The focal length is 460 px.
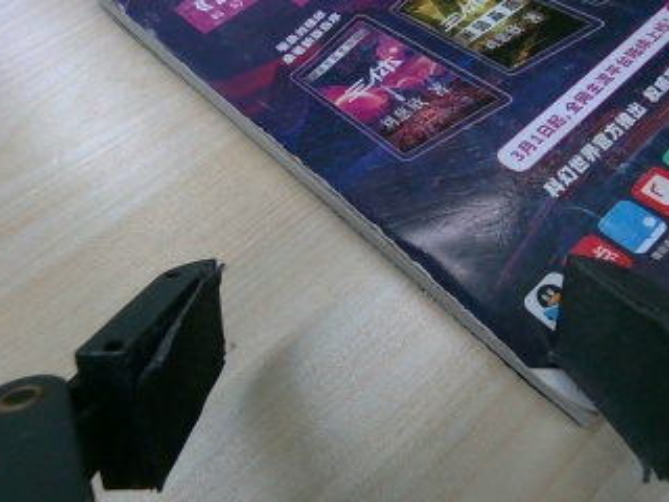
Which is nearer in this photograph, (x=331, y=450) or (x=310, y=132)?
(x=331, y=450)

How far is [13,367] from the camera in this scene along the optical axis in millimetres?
127

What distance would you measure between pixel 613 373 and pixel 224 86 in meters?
0.14

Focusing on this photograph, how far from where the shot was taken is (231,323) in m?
0.12

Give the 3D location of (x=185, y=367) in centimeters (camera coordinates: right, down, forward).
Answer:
(-2.5, 2.0, 7.8)

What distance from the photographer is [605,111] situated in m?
0.13

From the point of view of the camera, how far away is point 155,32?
184mm

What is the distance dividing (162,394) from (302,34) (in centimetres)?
14.3

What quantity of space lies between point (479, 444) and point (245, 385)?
5.7cm

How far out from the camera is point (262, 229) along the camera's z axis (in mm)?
138

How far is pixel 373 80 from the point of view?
0.498ft

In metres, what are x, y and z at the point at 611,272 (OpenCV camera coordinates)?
(0.048, 0.004, 0.077)

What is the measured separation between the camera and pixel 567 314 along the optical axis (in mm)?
83

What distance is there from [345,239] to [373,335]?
1.18 inches

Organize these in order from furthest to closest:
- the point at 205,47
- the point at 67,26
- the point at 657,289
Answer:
the point at 67,26, the point at 205,47, the point at 657,289

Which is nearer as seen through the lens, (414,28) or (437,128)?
(437,128)

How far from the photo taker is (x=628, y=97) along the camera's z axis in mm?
131
